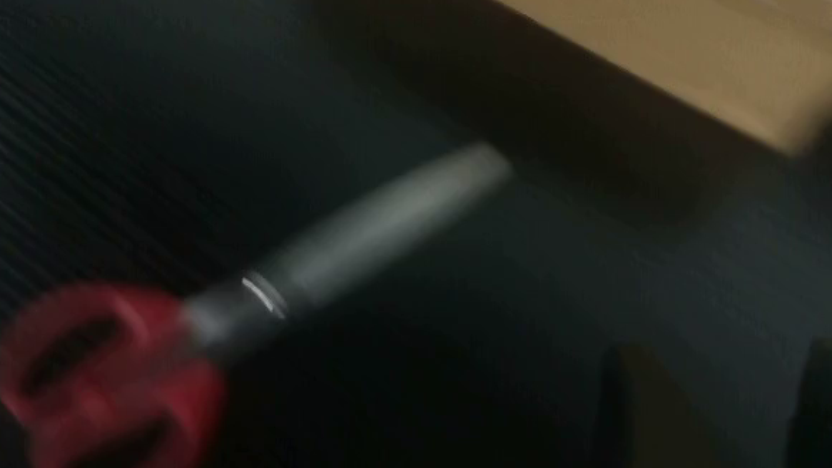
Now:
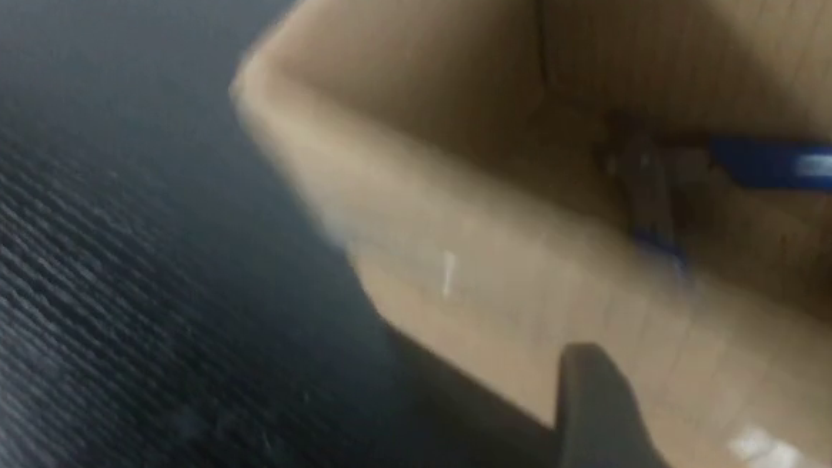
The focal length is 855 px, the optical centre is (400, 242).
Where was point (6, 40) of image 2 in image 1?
out of view
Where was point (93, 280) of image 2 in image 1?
out of view
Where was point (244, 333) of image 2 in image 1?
out of view
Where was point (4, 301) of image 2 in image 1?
out of view
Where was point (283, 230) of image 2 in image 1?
out of view
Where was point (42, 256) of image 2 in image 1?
out of view
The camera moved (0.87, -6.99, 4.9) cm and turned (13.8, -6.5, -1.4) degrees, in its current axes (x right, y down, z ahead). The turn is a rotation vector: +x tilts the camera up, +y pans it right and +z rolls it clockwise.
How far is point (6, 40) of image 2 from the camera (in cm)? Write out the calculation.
In image 1: out of view, so can't triangulate
Depth by eye ≈ 36.4 cm
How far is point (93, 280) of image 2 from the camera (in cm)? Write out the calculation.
In image 1: out of view, so can't triangulate
Depth by eye ≈ 30.6 cm
